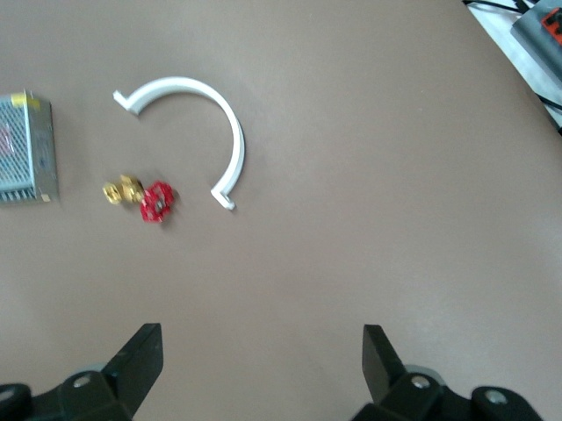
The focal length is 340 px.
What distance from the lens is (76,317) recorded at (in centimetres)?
44.7

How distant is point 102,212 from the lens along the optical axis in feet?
1.451

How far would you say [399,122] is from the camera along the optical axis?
408 millimetres

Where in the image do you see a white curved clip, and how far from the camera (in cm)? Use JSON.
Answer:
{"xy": [222, 106], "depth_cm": 41.2}

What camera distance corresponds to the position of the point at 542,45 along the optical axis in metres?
0.374

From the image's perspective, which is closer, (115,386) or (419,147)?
(115,386)

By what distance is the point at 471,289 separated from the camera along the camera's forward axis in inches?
15.85

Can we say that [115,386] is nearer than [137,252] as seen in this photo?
Yes

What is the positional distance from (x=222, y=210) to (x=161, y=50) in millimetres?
220

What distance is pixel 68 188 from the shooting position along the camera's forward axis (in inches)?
17.58

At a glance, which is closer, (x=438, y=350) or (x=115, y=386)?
(x=115, y=386)

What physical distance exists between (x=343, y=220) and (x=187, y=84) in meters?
0.253

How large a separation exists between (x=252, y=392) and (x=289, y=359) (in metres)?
0.064

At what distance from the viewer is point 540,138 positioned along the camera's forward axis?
0.394 meters

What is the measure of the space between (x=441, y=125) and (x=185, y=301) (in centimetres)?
38.2

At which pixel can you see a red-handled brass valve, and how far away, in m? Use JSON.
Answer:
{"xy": [147, 197], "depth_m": 0.386}

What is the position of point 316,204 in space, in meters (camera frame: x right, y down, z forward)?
(0.040, -0.012, 0.417)

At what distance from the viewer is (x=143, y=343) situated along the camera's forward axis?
13.2 cm

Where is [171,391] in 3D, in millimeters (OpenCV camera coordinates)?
(-145, 229, 436)

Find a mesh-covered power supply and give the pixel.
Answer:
(27, 146)
